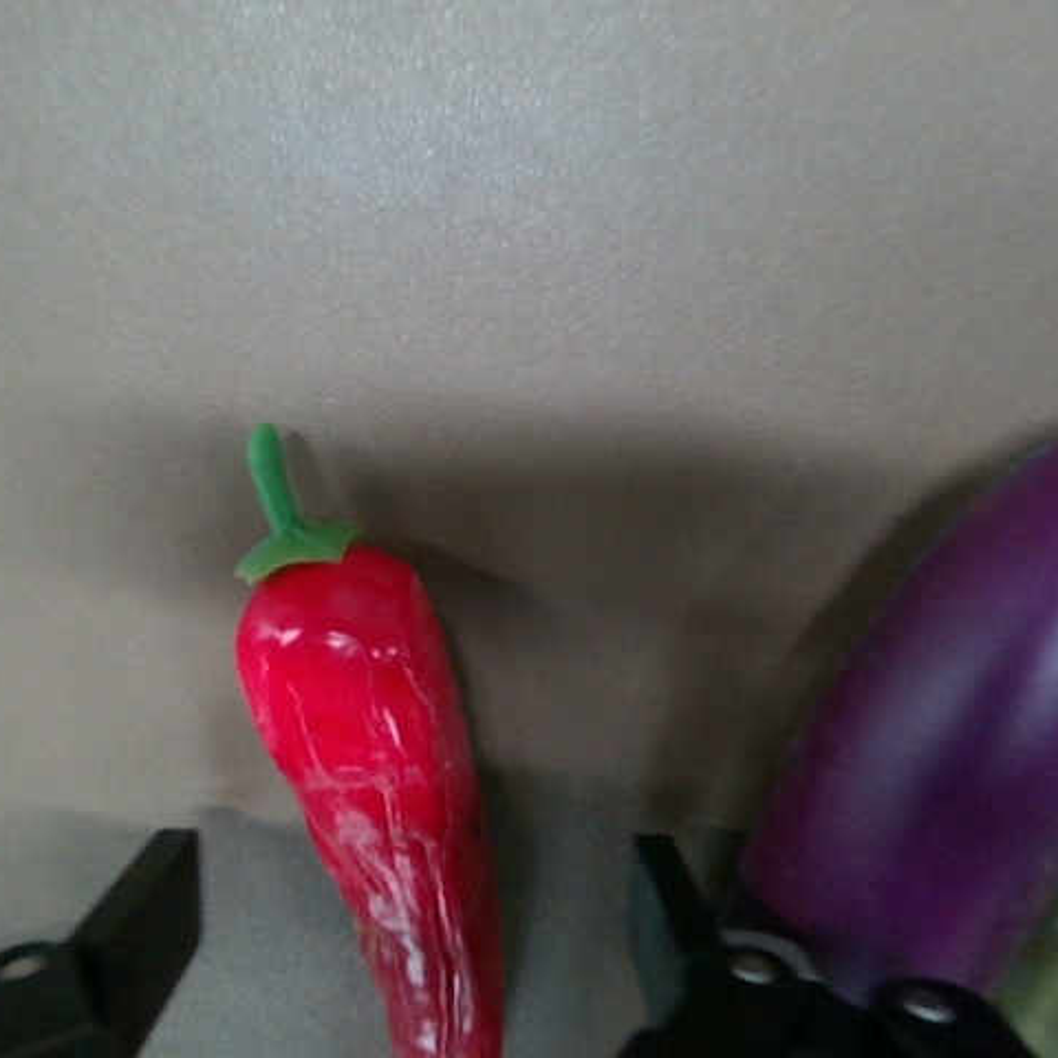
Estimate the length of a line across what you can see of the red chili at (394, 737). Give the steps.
Physical size ≈ 3.0 cm
Edges: (278, 768), (466, 719)
Size in the image = sqrt((466 - 278)^2 + (768 - 719)^2) = 194 px
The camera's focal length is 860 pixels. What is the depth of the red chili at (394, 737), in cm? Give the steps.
Depth = focal length * physical size / size in the image = 860 * 3.0 / 194 = 13.3 cm
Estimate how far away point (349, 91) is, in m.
0.124
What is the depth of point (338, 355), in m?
0.134
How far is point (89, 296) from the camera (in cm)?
13.2
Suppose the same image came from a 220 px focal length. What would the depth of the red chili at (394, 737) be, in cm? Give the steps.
Depth = focal length * physical size / size in the image = 220 * 3.0 / 194 = 3.4 cm
